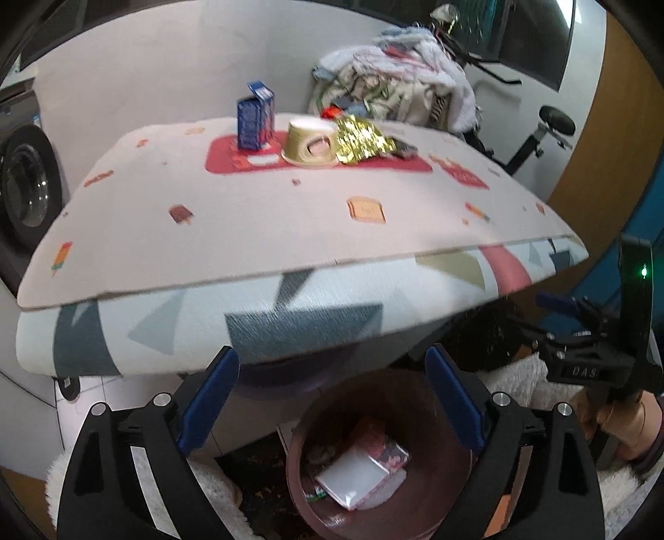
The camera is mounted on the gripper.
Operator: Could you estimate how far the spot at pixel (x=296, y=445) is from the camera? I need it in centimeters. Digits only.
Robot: 23.9
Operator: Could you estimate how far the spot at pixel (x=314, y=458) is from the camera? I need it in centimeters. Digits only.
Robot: 38.6
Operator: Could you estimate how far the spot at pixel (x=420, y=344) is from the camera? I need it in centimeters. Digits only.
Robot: 75.2
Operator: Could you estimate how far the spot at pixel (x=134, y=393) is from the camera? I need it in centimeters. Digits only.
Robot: 49.1
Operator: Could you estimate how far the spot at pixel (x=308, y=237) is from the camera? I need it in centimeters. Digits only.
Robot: 23.2
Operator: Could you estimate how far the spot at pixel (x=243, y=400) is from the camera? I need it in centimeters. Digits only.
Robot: 56.2
